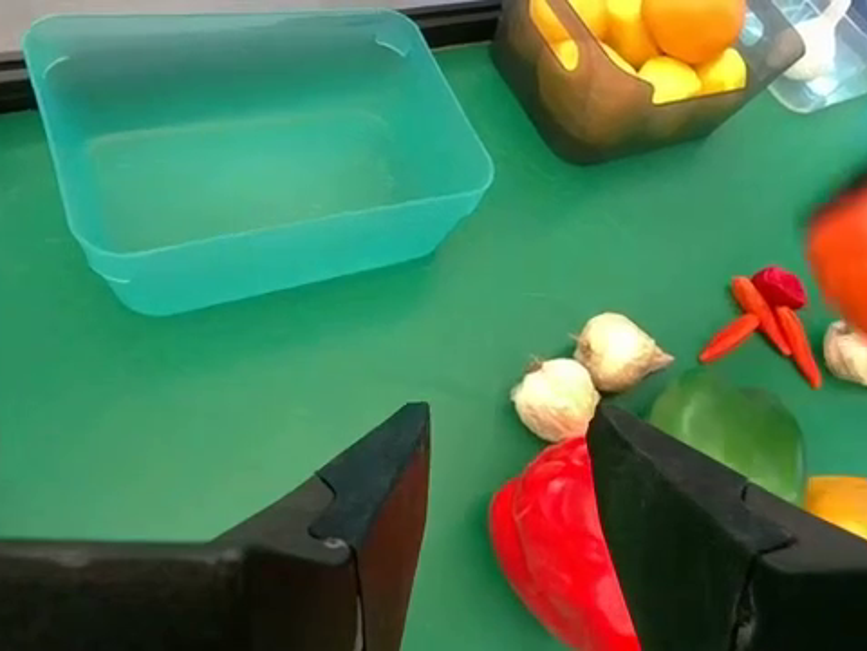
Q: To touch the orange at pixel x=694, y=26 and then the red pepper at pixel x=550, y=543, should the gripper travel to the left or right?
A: left
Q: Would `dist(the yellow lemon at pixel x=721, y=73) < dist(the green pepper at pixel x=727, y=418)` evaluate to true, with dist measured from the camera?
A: no
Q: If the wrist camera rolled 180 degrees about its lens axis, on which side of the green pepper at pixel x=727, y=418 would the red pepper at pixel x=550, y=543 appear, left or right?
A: right
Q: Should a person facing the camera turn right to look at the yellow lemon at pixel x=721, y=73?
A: no
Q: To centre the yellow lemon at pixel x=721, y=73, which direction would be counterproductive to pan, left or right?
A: left
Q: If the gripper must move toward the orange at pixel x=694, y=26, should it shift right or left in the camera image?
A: right
